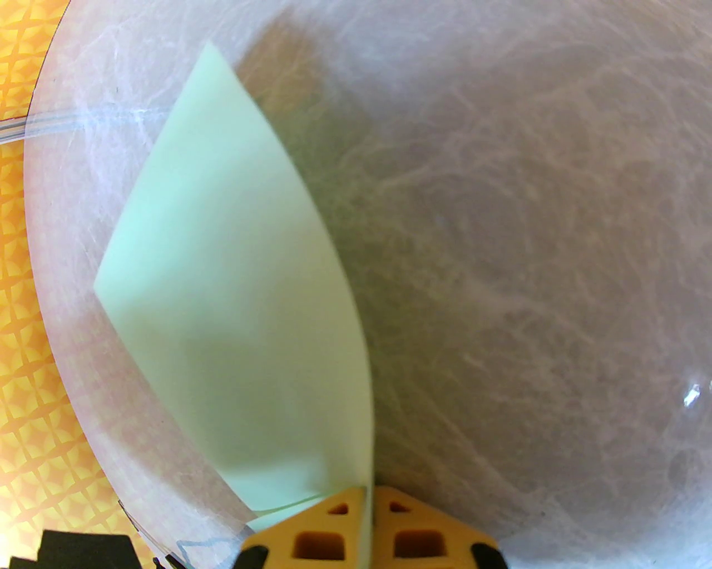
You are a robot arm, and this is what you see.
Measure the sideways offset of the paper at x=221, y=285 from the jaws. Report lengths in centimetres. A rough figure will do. 4 cm to the left
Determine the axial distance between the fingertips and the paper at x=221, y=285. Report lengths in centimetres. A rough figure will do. 3 cm
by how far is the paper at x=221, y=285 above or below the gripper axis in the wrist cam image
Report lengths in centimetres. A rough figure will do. 5 cm up
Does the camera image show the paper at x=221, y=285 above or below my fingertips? above
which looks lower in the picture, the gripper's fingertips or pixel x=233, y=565 pixel x=233, y=565
